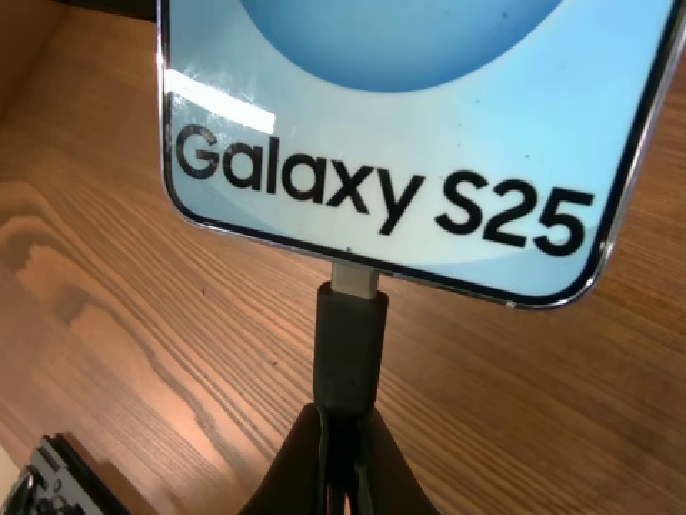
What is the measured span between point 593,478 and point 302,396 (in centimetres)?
20.8

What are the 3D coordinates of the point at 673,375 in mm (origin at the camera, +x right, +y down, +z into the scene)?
(204, 73, 284)

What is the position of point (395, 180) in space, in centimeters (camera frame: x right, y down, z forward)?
(0.7, -1.1, 6.4)

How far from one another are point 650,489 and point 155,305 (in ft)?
1.377

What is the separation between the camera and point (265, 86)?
0.214ft

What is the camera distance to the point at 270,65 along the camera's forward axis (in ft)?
0.210

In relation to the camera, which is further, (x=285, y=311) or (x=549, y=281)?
(x=285, y=311)

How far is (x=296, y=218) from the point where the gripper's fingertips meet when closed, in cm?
4.8

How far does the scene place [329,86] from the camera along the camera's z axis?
0.063m

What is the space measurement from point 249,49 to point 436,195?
0.033 meters

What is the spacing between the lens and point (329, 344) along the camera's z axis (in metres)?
0.084

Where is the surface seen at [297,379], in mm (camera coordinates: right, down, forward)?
(-37, 99, 377)

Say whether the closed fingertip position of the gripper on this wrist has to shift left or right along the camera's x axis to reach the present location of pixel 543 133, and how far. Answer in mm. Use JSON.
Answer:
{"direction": "right", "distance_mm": 26}

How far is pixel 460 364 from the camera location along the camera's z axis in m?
0.332

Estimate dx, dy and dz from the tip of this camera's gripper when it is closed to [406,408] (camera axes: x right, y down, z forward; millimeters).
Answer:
(47, 75, 244)

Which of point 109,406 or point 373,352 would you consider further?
point 109,406

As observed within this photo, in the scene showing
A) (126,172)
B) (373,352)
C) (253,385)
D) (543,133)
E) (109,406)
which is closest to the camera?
(543,133)

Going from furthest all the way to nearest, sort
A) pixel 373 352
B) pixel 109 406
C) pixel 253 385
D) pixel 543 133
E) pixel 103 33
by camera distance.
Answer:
1. pixel 103 33
2. pixel 109 406
3. pixel 253 385
4. pixel 373 352
5. pixel 543 133

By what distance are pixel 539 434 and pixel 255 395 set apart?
0.219m

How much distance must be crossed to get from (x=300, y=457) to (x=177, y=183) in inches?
1.82

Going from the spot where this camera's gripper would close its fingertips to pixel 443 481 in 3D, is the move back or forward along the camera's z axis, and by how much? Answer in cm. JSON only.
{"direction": "forward", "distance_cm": 22.2}

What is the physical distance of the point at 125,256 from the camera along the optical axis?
19.17 inches

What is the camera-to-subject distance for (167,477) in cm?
40.0

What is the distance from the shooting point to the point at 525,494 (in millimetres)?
297

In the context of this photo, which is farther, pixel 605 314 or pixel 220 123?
pixel 605 314

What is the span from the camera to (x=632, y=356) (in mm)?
295

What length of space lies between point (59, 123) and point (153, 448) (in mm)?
436
